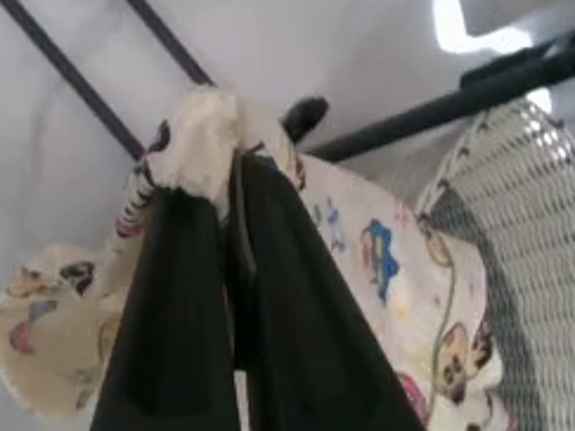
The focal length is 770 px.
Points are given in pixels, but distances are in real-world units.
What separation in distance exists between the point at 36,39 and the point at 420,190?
54.6 centimetres

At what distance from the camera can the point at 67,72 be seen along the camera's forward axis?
0.93m

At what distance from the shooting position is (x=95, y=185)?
93.6cm

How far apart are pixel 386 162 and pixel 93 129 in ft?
1.27

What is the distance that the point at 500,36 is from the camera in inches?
47.96

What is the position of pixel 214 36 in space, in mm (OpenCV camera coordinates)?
(-103, -248, 1053)

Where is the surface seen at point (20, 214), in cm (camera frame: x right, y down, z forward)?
(-32.1, -0.1, 88.0)

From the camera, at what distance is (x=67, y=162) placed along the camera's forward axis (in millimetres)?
920

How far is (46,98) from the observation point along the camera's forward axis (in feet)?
3.00

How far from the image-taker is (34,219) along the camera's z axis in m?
0.89

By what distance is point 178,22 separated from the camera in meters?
1.03

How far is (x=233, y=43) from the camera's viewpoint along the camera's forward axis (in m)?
1.07

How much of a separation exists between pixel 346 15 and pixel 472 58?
8.58 inches

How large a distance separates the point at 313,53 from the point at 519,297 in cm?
47.7

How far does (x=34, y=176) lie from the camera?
0.90 meters

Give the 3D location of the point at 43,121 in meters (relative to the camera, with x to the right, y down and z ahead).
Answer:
(-0.301, -0.116, 0.909)

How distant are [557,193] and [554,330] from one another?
0.14 m
